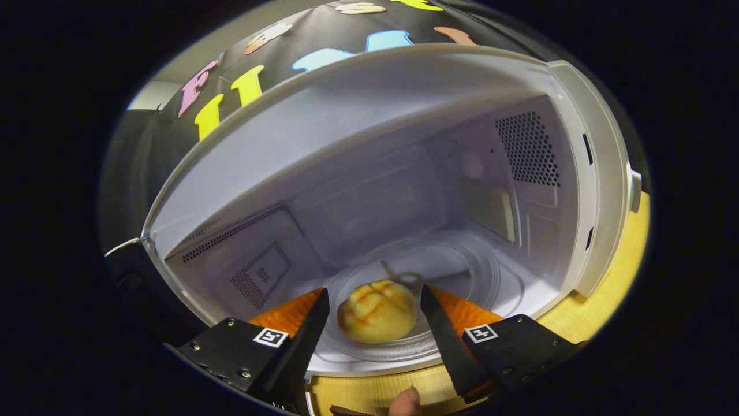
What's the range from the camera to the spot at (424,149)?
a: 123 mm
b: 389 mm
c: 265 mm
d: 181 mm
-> c
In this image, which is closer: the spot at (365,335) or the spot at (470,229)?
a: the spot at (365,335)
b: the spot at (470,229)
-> a
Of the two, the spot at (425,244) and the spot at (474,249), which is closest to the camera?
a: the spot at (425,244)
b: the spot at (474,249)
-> b
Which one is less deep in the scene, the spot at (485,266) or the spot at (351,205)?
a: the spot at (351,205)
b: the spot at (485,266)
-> b
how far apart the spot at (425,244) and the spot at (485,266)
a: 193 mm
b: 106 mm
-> b
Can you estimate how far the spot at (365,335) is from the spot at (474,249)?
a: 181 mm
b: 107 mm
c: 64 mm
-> a
